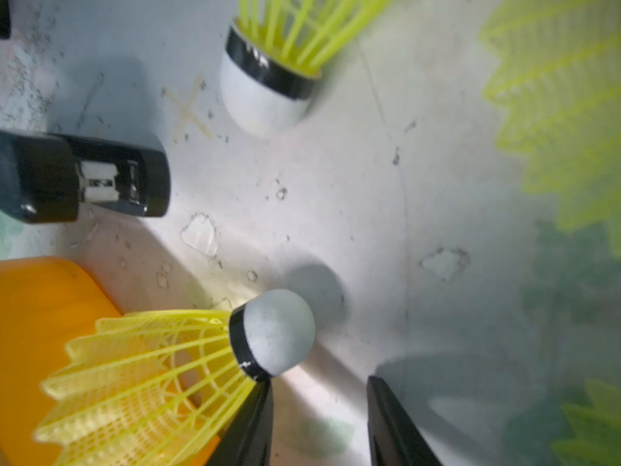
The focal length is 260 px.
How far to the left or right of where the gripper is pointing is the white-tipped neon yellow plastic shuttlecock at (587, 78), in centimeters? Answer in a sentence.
The side offset from the fingertips to the white-tipped neon yellow plastic shuttlecock at (587, 78) works out to 6.5 centimeters to the right.
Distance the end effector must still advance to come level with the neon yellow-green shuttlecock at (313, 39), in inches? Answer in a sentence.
For the fingertips to be even with the neon yellow-green shuttlecock at (313, 39), the arm must advance 1.1 inches.
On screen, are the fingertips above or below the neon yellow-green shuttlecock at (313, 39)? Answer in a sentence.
In the frame, the fingertips are below the neon yellow-green shuttlecock at (313, 39).
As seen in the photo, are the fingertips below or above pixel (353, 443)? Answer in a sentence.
In the photo, the fingertips are above pixel (353, 443).
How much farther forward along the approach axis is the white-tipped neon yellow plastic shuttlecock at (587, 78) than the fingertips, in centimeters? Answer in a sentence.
The remaining forward travel before the fingers are even with the white-tipped neon yellow plastic shuttlecock at (587, 78) is 1.0 centimeters.
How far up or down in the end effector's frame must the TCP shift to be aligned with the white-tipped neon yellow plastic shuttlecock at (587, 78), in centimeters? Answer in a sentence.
For the arm to point straight at the white-tipped neon yellow plastic shuttlecock at (587, 78), its up/down shift in the gripper frame is 9.2 centimeters up.
